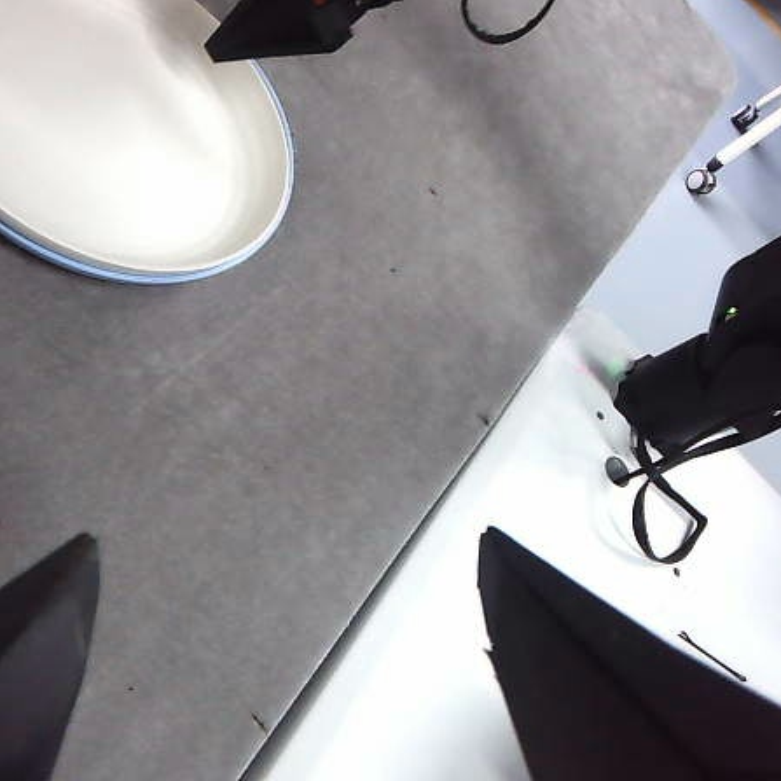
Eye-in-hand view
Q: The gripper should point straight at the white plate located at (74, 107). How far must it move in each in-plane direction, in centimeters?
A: 11.5 cm left, 5.0 cm up
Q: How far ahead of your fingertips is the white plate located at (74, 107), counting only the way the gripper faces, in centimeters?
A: roughly 33.4 cm
